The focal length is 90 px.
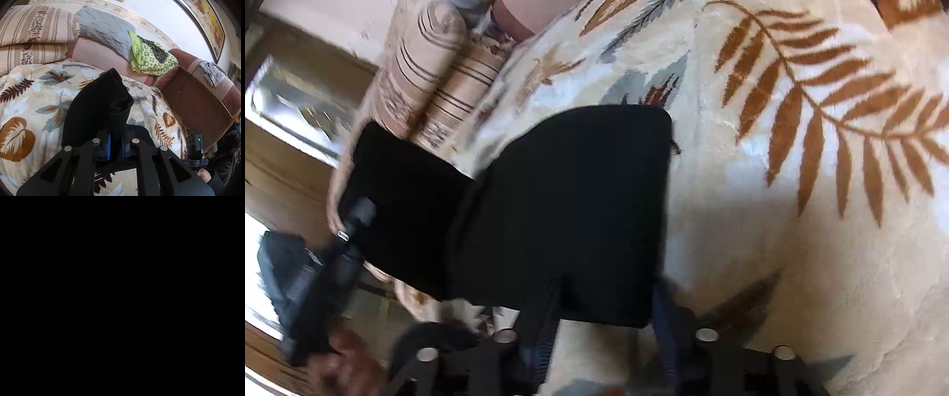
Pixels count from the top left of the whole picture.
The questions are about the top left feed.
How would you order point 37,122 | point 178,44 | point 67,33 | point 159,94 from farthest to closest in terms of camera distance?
point 178,44, point 159,94, point 67,33, point 37,122

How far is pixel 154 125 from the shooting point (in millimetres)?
349

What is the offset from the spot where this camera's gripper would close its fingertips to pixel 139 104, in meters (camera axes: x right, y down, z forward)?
(0.119, -0.006, 0.333)

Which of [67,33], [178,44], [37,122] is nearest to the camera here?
[37,122]

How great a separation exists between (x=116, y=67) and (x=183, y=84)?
1.949ft

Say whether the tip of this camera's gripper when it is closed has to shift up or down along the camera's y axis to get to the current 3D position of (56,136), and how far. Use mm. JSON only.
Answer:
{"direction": "down", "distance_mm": 52}

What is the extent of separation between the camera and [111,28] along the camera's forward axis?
536 mm

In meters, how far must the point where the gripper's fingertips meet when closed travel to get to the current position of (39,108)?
0.222

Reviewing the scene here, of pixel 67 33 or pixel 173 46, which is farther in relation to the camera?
pixel 173 46

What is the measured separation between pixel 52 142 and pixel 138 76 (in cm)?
71.9

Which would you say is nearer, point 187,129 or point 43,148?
point 43,148

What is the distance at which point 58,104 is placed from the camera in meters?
0.238

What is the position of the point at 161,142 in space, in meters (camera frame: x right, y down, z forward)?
(0.179, 0.173, 0.306)

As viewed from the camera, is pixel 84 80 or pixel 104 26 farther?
pixel 104 26

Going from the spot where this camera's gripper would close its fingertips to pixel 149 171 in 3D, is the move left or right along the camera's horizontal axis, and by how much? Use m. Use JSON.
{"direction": "right", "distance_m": 0.021}

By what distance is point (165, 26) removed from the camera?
69.6cm

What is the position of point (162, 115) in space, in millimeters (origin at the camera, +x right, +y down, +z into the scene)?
(276, 98, 497)

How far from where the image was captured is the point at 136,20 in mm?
664

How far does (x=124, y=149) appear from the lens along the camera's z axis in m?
0.067

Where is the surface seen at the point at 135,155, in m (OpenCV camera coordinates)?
(0.016, 0.045, 0.063)

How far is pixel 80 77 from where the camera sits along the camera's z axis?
1.350 ft

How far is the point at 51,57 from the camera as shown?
1.169 feet

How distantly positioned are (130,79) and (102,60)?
10.01 inches

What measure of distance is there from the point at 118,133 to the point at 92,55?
636mm

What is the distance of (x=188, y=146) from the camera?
8.14 inches

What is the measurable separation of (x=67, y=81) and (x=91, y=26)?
45.2 cm

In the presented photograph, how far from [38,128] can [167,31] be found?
127.7cm
